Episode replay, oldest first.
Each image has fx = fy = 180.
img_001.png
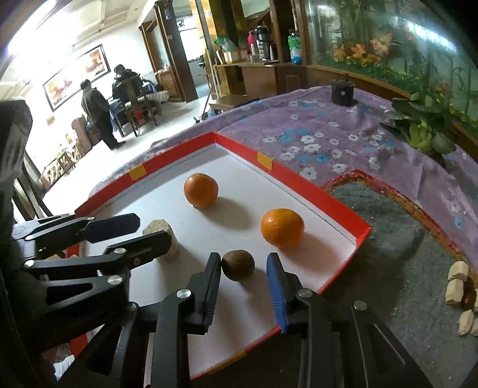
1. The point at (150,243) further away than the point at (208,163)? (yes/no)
no
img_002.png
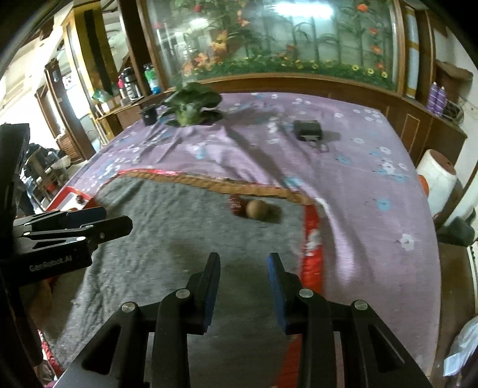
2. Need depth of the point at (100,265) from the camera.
approx. 18.4 cm
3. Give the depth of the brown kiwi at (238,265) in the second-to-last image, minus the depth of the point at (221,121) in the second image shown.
-27.8 cm
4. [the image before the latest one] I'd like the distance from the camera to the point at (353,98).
approx. 33.6 cm
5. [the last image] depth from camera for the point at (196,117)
approx. 37.2 cm
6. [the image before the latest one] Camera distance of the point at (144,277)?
approx. 14.3 cm
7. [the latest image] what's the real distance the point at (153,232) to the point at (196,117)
approx. 29.3 cm
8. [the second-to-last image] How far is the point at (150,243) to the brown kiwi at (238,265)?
approx. 6.3 cm
